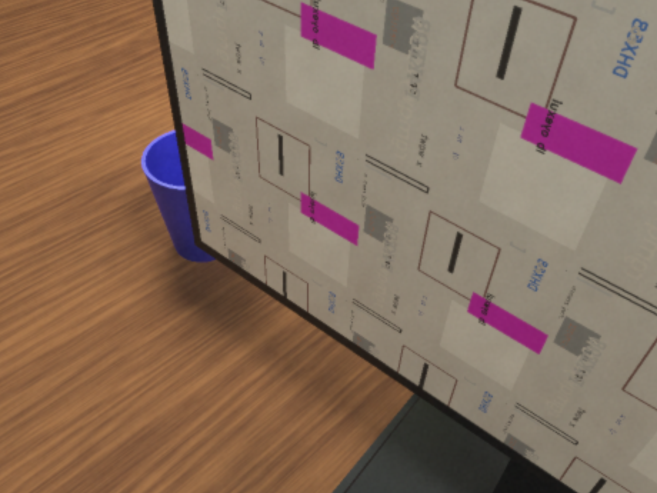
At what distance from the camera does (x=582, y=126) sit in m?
0.216

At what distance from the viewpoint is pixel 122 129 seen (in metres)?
0.729

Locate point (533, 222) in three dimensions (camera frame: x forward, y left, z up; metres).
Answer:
(0.254, -0.081, 0.010)

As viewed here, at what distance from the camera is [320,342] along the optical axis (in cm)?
54.4

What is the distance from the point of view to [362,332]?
38.7 centimetres

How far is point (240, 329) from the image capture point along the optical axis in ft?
1.808

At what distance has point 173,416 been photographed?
0.495 meters

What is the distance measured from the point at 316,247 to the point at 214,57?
11.5 centimetres

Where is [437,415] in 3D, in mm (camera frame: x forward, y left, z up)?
(487, -83, -127)

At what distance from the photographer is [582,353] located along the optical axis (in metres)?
0.278

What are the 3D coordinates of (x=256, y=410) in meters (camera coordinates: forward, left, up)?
(0.500, 0.055, -0.126)

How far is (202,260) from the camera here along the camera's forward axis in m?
0.598

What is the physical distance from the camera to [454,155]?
0.853ft
